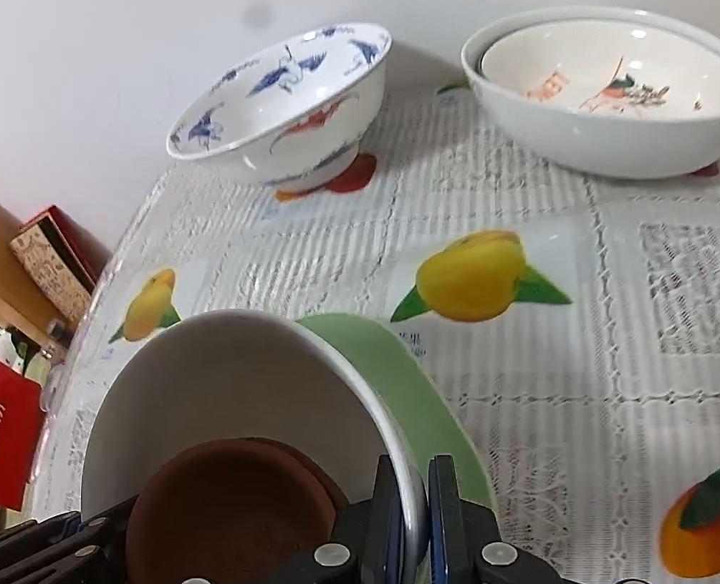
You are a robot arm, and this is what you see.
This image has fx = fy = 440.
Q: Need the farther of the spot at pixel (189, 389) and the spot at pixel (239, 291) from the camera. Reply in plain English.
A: The spot at pixel (239, 291) is further.
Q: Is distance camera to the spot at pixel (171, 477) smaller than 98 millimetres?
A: nope
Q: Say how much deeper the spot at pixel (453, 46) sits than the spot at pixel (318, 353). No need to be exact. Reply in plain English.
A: About 228 millimetres further away.
